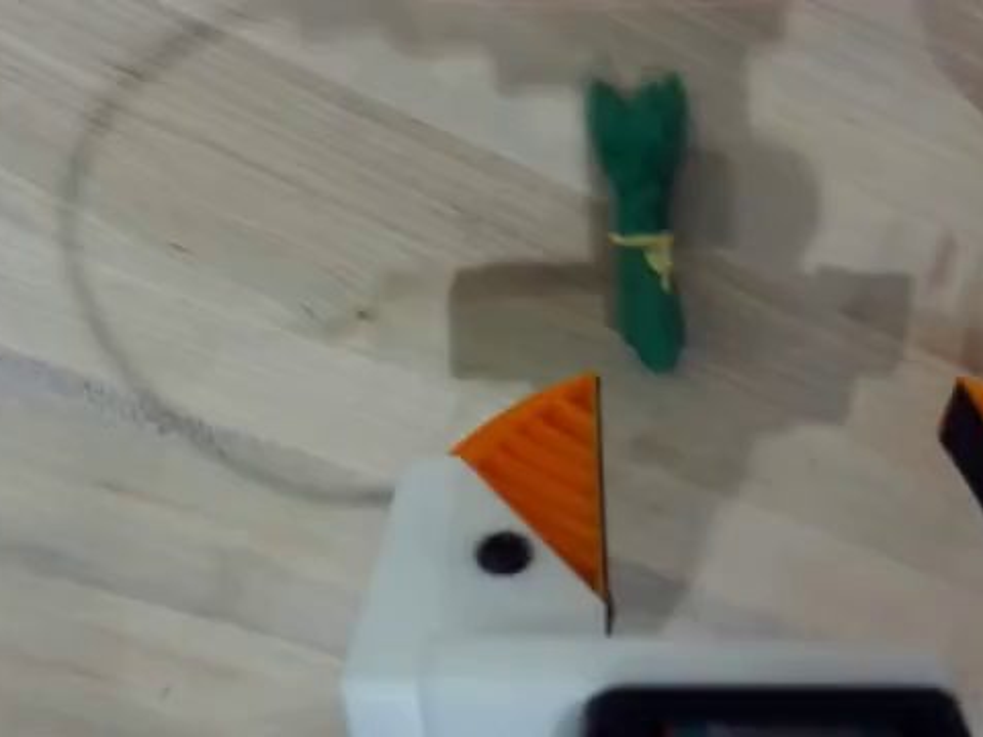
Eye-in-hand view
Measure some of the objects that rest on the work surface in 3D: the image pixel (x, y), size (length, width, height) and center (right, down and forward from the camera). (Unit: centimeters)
green bundle: [637, 138], [9.9, 3.3, 2.6], [5.4, -5.2, 26.8] cm

